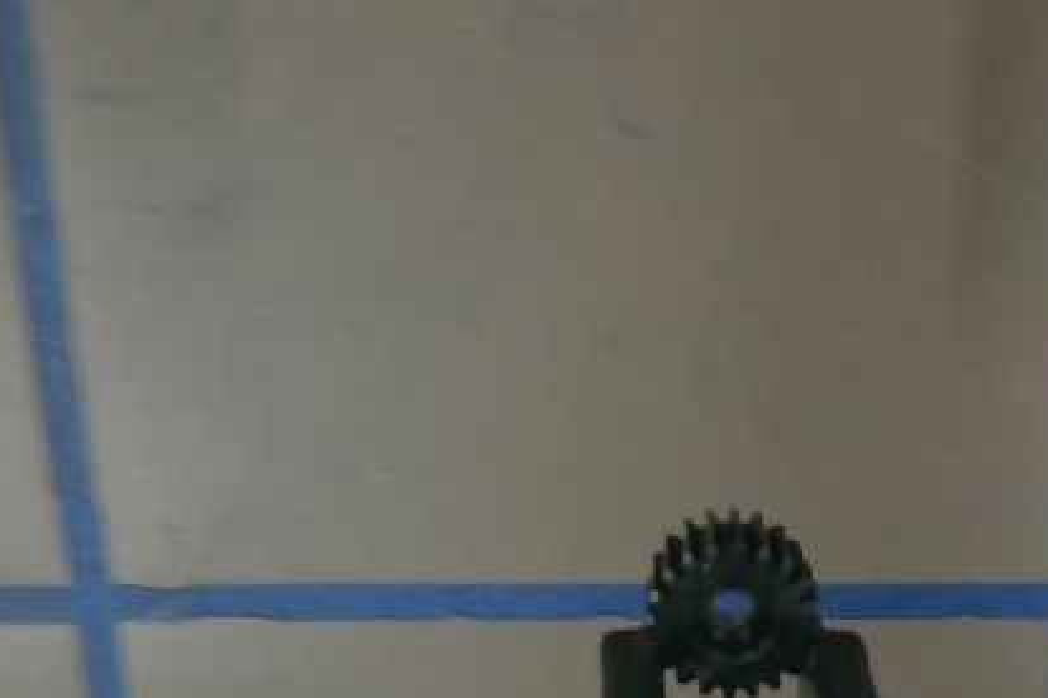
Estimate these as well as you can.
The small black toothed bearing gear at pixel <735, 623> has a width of 2.1cm.
